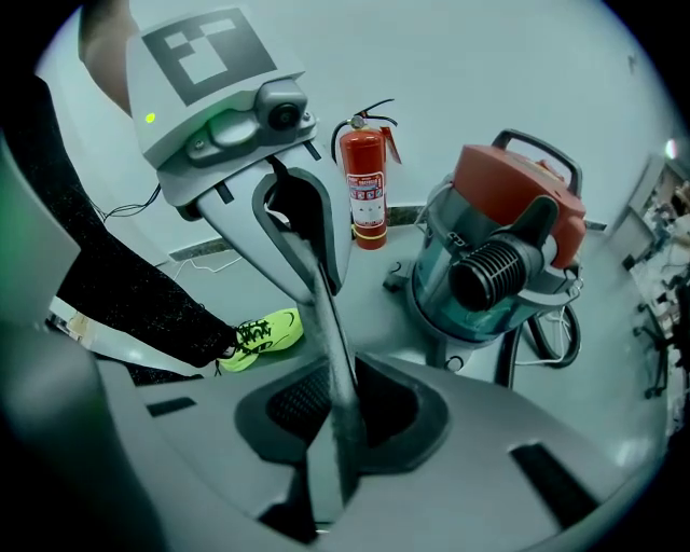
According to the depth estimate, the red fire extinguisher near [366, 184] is 43.5 cm from the camera.
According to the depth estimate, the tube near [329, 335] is 10.7 cm from the camera.
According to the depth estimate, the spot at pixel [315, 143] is 9.9 cm from the camera.
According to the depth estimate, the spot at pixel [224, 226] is 7.6 cm from the camera.
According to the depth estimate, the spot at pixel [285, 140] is 8.3 cm from the camera.
